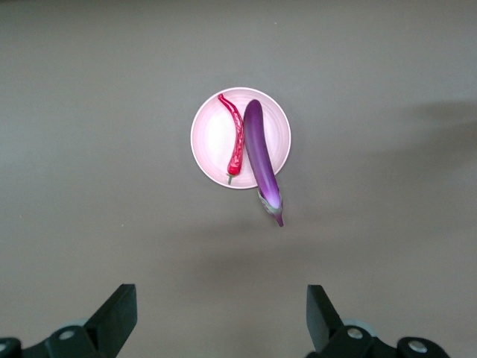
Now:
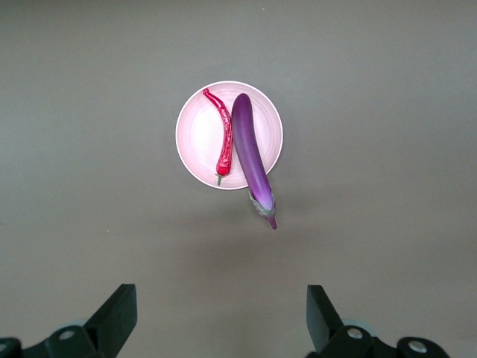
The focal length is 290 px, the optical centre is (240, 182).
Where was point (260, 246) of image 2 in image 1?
[266, 244]
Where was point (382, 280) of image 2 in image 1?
[383, 281]
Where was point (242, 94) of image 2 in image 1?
[254, 100]
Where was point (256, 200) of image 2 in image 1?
[265, 198]
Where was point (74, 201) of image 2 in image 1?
[92, 196]
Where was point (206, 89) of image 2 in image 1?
[221, 95]
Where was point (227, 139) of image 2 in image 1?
[239, 141]
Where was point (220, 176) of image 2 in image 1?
[231, 176]
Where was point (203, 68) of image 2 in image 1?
[218, 76]
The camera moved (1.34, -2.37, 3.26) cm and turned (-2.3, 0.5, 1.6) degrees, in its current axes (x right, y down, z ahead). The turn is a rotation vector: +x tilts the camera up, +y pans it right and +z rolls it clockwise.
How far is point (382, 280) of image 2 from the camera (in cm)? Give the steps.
Same point in image 1: (383, 281)
Lens distortion: small
With the camera's turn undone = (383, 281) rotated by (2.3, -0.5, -1.6) degrees = (381, 264)
Disparity in y = 264 − 280 = -16 px
Pixels from centre = 264 − 182 = 82 px
Depth = (focal length × move down − pixels from centre × move ahead) ÷ disparity = (290 × (-2.37) − 82 × 3.26) ÷ (-16) = (-687.3 − 267.32) ÷ (-16) = -954.62 ÷ (-16) = 59.7 cm
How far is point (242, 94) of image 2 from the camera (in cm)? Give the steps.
Same point in image 1: (254, 100)
Lens distortion: small
With the camera's turn undone = (254, 100) rotated by (2.3, -0.5, -1.6) degrees = (249, 87)
Disparity in x = 249 − 242 = 7 px, too small to triangulate
Depth by eye ≈ 52.0 cm
